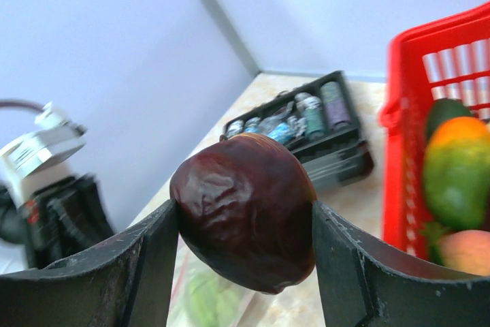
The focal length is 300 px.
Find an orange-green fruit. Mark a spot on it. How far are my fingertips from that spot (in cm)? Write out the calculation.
Where the fingertips would meet: pixel (248, 206), depth ≈ 14.9 cm
Orange-green fruit: pixel (465, 152), depth ≈ 27.8 cm
Forward = object depth - fingertip depth = 27.8 - 14.9 = 12.9 cm
Right of the fingertips ≈ 20.4 cm
Down from the fingertips ≈ -3.3 cm
Total distance = √(forward² + right² + down²) = √(12.9² + 20.4² + (-3.3)²) = 24.4 cm
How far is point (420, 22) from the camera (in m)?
0.541
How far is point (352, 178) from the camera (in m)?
0.374
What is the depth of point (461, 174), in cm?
27.3
